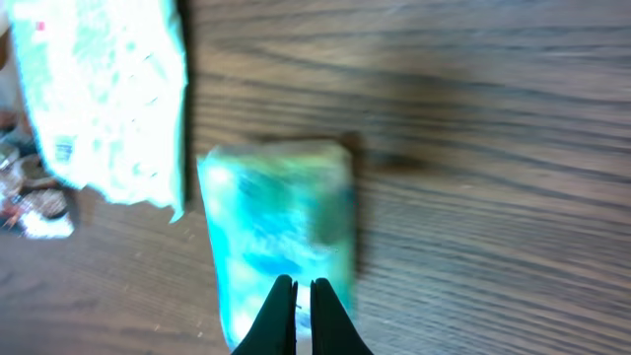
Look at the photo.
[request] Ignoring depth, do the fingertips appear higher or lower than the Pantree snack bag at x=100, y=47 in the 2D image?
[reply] lower
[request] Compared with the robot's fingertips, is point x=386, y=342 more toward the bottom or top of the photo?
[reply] bottom
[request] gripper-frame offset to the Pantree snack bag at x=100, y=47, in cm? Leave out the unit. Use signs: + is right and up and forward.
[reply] (-8.6, 6.5, 6.5)
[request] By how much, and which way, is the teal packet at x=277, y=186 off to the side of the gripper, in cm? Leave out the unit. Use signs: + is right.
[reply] -1.3
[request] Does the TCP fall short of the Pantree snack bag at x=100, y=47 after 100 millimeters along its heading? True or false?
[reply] false
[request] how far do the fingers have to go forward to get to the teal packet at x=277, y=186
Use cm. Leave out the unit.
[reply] 3.6
